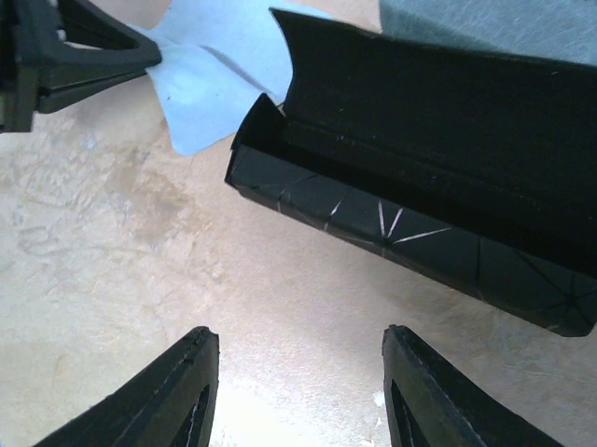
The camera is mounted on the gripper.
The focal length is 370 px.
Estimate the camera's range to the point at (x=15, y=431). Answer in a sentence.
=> That's 21.5 cm.
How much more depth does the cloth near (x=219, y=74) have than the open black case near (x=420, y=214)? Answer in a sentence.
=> Depth difference is 8.9 cm.
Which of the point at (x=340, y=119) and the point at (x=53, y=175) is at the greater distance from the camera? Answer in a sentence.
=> It would be the point at (x=53, y=175).
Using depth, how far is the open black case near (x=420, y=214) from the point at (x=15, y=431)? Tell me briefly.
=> Close to 26.1 cm.
